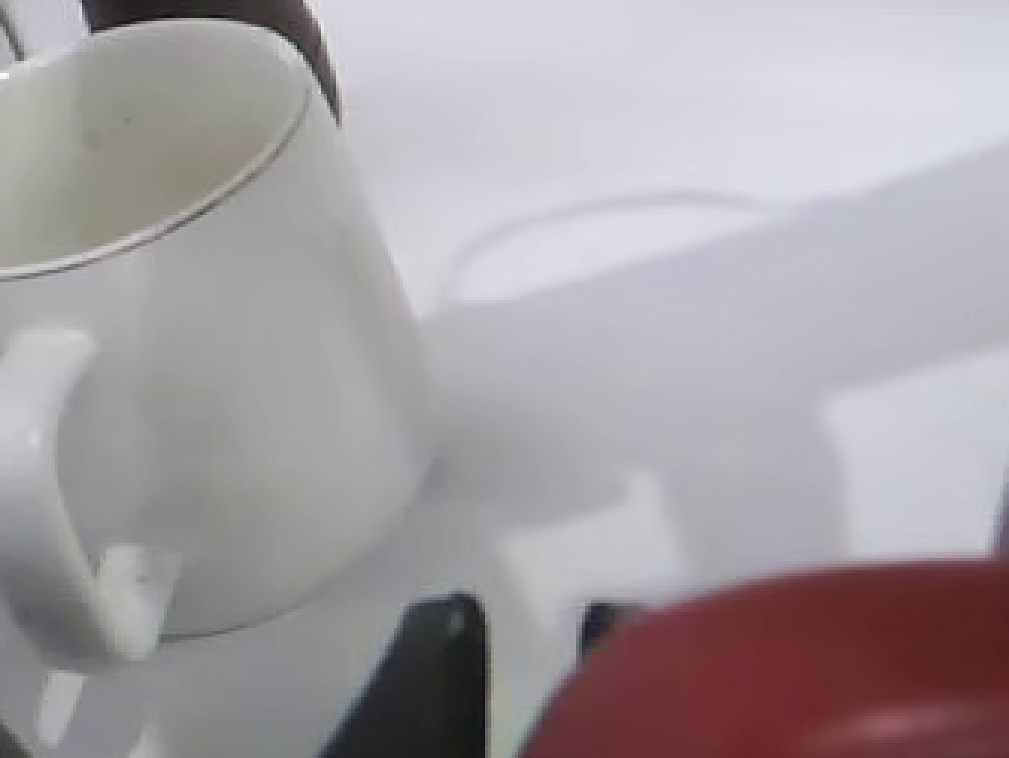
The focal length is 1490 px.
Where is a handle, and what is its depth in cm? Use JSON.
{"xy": [92, 620], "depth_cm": 23.6}
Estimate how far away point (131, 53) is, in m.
0.303
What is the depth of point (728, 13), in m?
0.429
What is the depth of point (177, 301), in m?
0.243
